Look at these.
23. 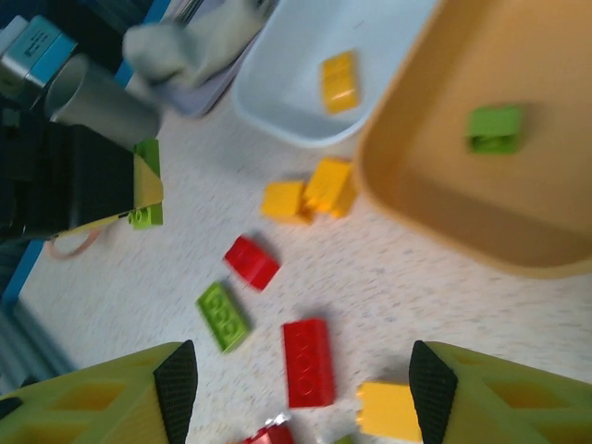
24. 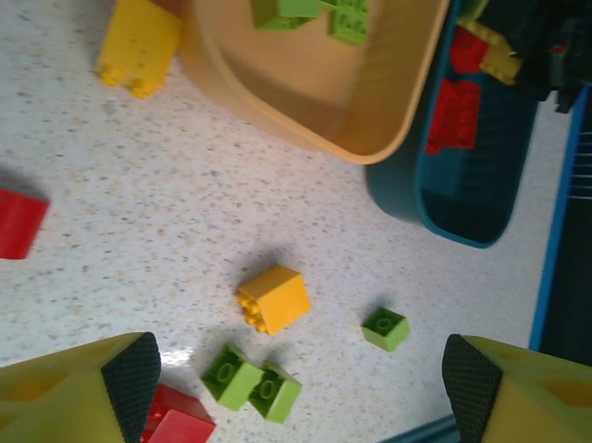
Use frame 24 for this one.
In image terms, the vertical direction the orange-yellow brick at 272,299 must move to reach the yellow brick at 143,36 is up.
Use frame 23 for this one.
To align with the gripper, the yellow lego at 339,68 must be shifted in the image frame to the left.
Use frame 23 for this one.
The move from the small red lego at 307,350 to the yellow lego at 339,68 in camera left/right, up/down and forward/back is 33 mm right, 249 mm up and 71 mm forward.
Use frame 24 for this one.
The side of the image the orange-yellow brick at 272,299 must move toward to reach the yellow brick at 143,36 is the left.
